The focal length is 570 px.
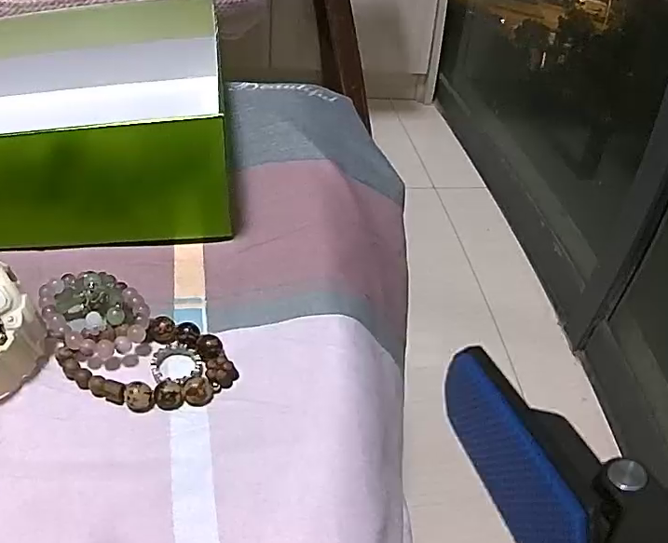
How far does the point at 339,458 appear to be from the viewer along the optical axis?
0.706ft

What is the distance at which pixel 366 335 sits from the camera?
0.266 metres

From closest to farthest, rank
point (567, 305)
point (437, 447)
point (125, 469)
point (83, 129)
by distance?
point (125, 469) → point (83, 129) → point (437, 447) → point (567, 305)

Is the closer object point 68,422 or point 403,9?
point 68,422

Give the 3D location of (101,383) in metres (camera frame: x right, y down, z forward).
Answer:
(-0.094, 0.048, 0.221)

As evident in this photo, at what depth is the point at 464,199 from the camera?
1.109 metres

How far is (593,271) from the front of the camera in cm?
78.6

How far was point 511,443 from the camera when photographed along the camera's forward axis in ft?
0.305

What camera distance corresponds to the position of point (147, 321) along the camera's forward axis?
24.7 centimetres

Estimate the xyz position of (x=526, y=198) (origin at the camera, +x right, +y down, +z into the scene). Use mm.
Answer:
(360, -122, 1015)

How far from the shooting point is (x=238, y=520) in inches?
7.57

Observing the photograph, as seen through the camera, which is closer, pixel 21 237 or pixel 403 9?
pixel 21 237

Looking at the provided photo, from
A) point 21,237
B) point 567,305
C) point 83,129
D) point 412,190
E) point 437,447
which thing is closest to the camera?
point 83,129

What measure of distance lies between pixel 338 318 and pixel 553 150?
813 mm

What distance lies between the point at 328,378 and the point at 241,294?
0.207ft

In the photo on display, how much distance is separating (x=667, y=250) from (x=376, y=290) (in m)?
0.544

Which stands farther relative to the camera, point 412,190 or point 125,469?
point 412,190

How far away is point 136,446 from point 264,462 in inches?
1.96

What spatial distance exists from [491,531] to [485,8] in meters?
0.992

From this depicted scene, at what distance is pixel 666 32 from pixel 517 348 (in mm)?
496

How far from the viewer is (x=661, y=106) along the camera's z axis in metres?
0.612

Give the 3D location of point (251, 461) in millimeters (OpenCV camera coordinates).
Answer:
(-29, 73, 210)

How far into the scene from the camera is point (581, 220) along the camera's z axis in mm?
869
